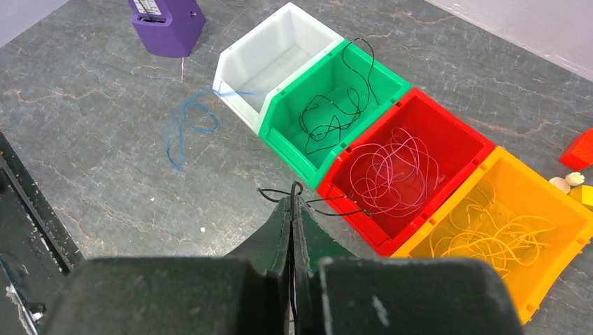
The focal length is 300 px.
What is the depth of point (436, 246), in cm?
37.8
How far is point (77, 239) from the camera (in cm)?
44.9
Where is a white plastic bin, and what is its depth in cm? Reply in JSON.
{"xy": [277, 51], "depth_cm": 51.5}
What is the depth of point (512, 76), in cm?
46.6
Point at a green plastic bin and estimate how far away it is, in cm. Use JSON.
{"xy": [330, 79], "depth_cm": 45.4}
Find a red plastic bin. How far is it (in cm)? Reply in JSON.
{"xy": [460, 148], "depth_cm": 37.4}
